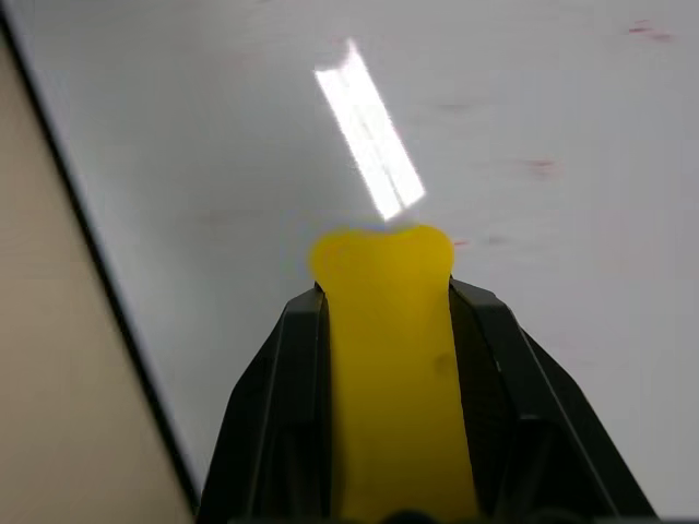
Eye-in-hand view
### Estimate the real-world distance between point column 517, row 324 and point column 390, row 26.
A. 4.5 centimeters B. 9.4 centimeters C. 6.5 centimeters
B

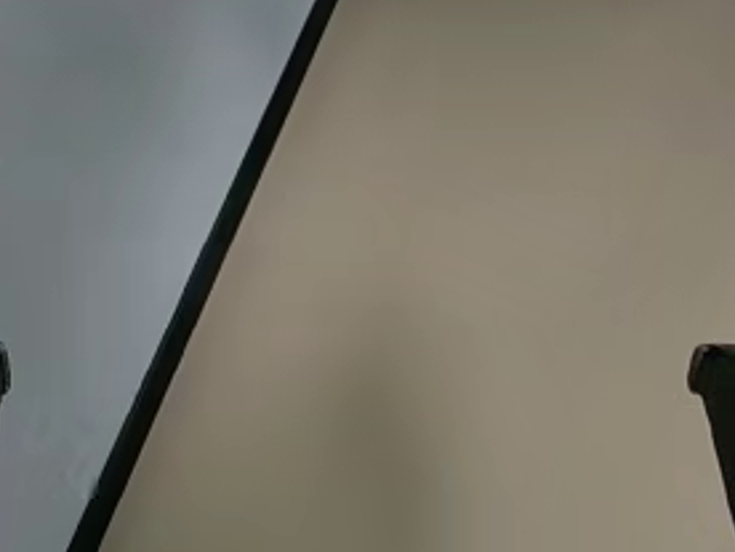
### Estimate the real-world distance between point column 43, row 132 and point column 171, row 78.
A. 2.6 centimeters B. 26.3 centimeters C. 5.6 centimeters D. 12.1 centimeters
A

